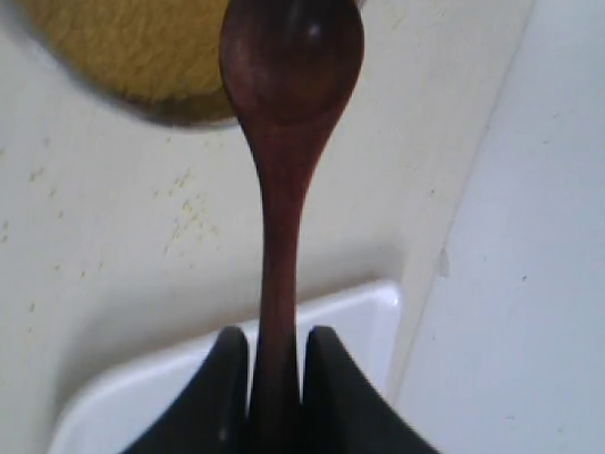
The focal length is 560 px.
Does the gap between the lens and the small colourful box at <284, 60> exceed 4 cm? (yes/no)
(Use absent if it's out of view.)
absent

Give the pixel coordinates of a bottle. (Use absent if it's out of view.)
absent

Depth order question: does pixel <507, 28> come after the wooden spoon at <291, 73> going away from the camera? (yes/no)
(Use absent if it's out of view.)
Yes.

